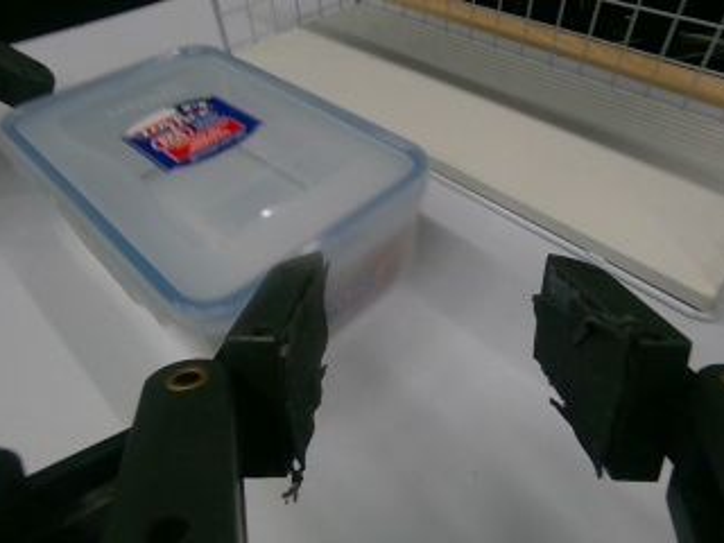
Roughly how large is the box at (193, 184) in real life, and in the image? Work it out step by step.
Actual size: about 20.5 cm
Opposite edges: (27, 104), (392, 280)
Apparent size = sqrt((392 - 27)^2 + (280 - 104)^2) = 405 px
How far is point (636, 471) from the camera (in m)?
0.08
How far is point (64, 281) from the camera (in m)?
0.26
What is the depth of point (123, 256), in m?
0.18
